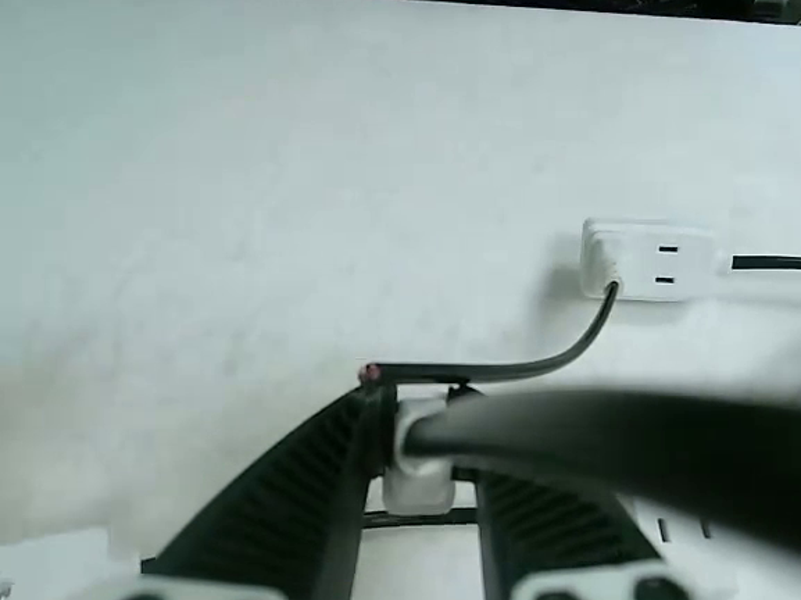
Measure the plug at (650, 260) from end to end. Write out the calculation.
Physical size ≈ 5.3 cm
Endpoints: (580, 257), (716, 264)
Size in the image = √((716 - 580)² + (264 - 257)²) = 136 px
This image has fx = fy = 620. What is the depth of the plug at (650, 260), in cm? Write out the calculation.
Depth = focal length × physical size / size in the image = 620 × 5.3 / 136 = 24.2 cm
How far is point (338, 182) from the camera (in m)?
0.321
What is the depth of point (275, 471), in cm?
10.2
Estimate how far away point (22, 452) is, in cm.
25.1
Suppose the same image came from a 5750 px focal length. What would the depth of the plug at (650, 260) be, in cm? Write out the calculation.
Depth = focal length × physical size / size in the image = 5750 × 5.3 / 136 = 224.1 cm
